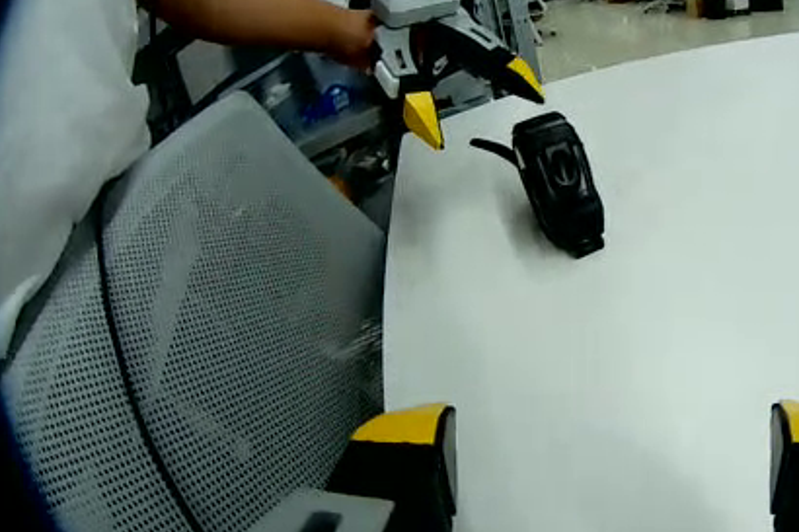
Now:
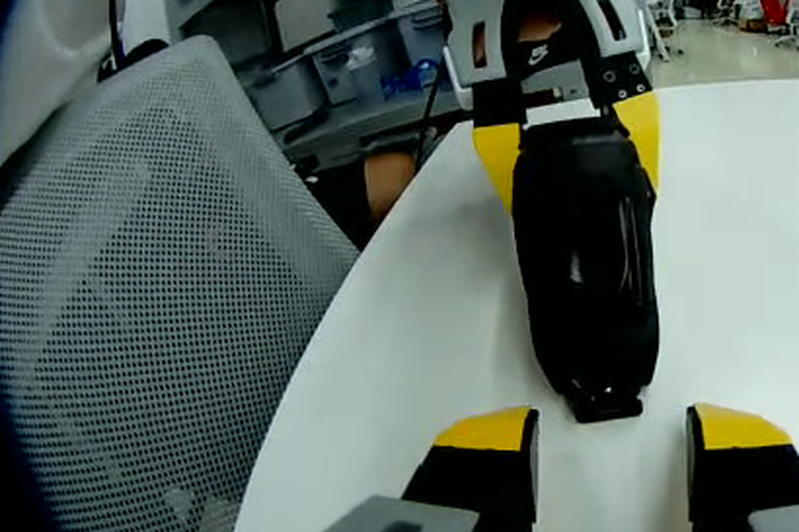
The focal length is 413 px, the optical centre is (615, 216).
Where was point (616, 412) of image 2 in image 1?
[590, 254]
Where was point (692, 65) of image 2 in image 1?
[565, 44]
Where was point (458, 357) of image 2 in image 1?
[494, 261]
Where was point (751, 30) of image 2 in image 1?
[619, 1]
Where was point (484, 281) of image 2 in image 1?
[489, 224]
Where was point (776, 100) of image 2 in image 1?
[644, 77]
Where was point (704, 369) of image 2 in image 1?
[626, 231]
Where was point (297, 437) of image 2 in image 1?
[406, 339]
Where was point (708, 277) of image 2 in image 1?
[617, 192]
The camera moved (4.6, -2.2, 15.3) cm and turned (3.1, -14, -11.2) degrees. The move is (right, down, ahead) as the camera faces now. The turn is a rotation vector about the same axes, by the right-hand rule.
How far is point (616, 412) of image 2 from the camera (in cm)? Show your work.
In image 1: (590, 254)
Lens distortion: too large to triangulate
Estimated depth ≈ 12.9 cm
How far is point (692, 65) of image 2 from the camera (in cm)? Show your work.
In image 1: (565, 44)
Lens distortion: too large to triangulate
Estimated depth ≈ 375.4 cm
